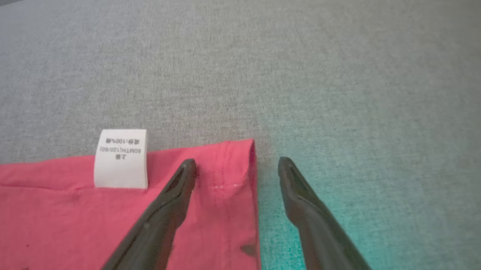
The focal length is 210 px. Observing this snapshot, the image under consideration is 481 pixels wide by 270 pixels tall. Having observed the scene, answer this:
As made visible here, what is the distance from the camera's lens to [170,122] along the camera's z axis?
0.126 m

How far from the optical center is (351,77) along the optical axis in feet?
0.458

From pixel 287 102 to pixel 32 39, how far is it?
0.229 m

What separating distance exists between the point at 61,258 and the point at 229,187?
0.091 metres

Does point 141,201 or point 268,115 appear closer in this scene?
point 141,201

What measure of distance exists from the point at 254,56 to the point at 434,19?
0.153 metres

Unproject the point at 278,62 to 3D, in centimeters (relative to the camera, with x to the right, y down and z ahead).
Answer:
(2.6, -5.0, 14.6)

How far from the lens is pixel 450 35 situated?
16.0 centimetres

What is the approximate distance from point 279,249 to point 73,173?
0.118 m

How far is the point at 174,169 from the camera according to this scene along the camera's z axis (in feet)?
0.355

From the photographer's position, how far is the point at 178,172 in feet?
0.306

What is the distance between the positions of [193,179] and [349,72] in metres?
0.122

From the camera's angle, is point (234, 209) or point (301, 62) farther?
point (301, 62)

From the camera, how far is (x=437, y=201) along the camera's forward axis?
0.105 m

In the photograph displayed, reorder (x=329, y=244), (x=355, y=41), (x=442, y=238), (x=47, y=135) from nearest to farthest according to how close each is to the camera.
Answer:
(x=329, y=244), (x=442, y=238), (x=47, y=135), (x=355, y=41)

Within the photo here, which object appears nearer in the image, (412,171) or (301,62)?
(412,171)

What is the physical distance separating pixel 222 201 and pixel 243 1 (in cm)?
16.9

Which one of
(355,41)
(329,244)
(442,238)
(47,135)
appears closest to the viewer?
(329,244)

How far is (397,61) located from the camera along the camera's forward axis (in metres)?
0.146

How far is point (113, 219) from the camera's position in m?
0.100

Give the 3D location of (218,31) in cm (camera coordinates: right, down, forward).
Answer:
(-1.8, -7.9, 16.2)

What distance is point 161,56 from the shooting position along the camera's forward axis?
0.151 m

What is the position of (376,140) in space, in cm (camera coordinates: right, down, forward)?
(7.8, 0.3, 12.0)
